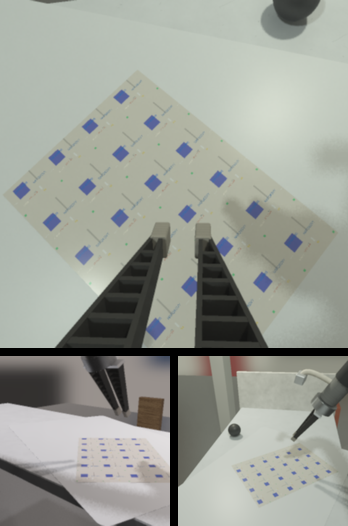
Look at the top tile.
The distance from the camera to point 4,239 is 29.2 cm.
The distance from the camera to point 101,164 is 30.3 cm.
The distance from the camera to point 101,267 is 27.5 cm.
The distance from the camera to point 56,182 is 30.2 cm.
The distance from the camera to point 257,262 is 26.1 cm.
The distance from the camera to point 86,243 is 28.3 cm.
Looking through the camera, point 284,176 is about 28.0 cm away.
distance from point 101,164 to point 86,243 is roughly 8.7 cm
